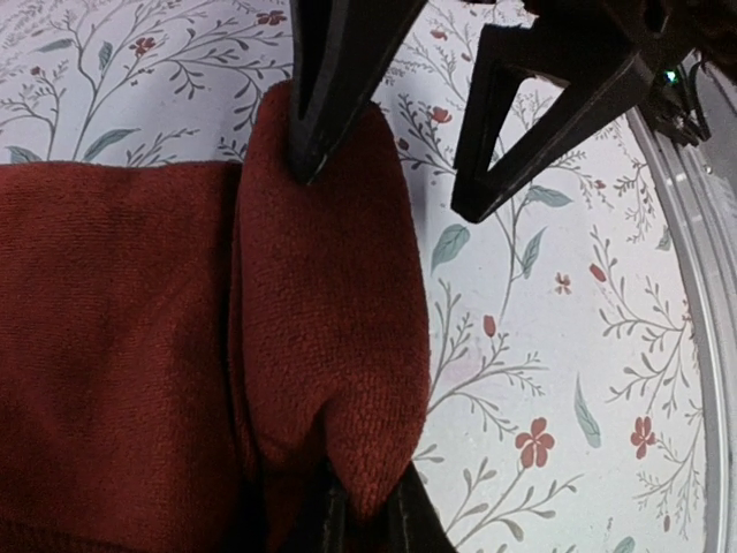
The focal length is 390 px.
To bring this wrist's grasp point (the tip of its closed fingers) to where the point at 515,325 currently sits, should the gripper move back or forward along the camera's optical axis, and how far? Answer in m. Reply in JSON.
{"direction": "forward", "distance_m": 0.049}

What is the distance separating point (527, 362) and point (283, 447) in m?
0.097

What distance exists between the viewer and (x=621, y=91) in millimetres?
90

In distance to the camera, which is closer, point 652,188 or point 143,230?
point 143,230

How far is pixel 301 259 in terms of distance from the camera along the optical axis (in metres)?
0.089

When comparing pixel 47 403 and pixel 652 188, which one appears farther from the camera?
pixel 652 188

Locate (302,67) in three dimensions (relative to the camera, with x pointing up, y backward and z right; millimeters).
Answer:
(52, -90, -16)

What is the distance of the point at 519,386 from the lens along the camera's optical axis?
0.133m

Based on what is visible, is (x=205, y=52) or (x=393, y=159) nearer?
(x=393, y=159)

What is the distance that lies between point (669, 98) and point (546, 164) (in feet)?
0.964

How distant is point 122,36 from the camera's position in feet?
0.549

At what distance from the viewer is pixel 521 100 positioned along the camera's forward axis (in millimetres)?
204

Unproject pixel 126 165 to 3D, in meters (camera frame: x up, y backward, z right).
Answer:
(0.043, -0.136, -0.098)

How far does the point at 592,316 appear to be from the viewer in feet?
0.502

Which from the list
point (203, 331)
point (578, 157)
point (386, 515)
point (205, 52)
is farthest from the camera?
point (578, 157)

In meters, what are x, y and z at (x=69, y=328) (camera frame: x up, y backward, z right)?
(-0.017, -0.093, -0.088)

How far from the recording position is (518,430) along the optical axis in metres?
0.126

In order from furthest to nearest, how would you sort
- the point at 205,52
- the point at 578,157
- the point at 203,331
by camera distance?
the point at 578,157 → the point at 205,52 → the point at 203,331

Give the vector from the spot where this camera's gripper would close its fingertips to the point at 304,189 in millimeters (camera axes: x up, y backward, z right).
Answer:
(72, -3, -16)

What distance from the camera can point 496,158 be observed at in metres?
0.178

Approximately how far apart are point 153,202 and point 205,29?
5.24 inches

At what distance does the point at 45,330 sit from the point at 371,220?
0.103 metres

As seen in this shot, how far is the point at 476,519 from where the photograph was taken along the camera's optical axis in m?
0.110

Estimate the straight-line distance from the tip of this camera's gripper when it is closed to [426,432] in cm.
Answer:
3.3

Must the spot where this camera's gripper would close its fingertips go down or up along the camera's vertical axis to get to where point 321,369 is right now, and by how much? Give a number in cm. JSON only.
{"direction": "up", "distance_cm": 3.1}

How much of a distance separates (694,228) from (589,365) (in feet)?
0.522

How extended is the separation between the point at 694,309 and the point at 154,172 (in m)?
0.274
